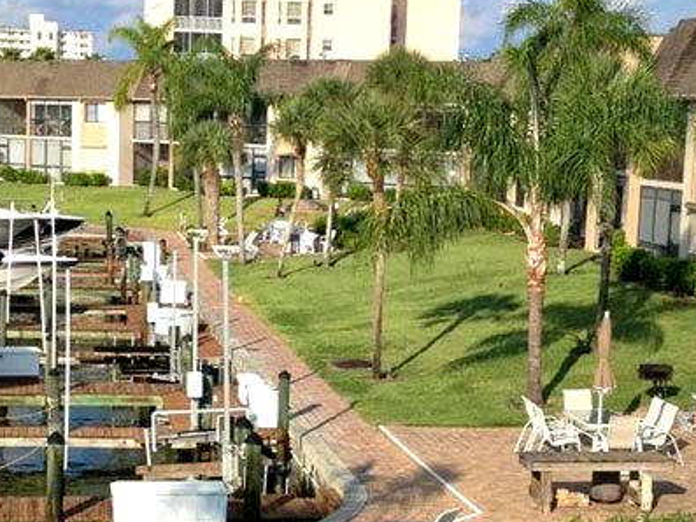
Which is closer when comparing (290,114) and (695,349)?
(695,349)

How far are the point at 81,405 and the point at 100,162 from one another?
54603 millimetres

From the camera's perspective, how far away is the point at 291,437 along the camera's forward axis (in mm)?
20734

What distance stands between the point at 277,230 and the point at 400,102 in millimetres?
21302

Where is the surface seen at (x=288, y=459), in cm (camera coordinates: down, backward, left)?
(307, -2019, 93)

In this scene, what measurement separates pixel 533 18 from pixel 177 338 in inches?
420

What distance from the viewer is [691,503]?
17.2 m

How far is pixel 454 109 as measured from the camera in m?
21.7

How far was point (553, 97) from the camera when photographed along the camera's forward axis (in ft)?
73.8

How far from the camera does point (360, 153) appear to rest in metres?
31.3

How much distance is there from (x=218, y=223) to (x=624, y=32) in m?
18.3

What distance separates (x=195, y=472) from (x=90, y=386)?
6629 mm

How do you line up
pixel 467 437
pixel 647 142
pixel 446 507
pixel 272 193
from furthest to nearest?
pixel 272 193 > pixel 647 142 > pixel 467 437 > pixel 446 507

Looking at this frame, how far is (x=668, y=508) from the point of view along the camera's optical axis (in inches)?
664

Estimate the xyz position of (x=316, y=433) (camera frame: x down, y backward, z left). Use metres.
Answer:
(2.71, -20.58, 0.50)

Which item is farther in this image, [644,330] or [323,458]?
[644,330]

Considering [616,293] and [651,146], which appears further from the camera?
[616,293]

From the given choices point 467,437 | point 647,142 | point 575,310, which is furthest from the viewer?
point 575,310

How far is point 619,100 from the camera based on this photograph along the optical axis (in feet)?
80.5

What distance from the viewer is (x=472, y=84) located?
2150 centimetres

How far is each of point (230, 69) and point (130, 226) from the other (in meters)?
13.7

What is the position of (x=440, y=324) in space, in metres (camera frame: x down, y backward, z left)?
(1.54, -31.76, -2.22)

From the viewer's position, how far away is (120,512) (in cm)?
1645
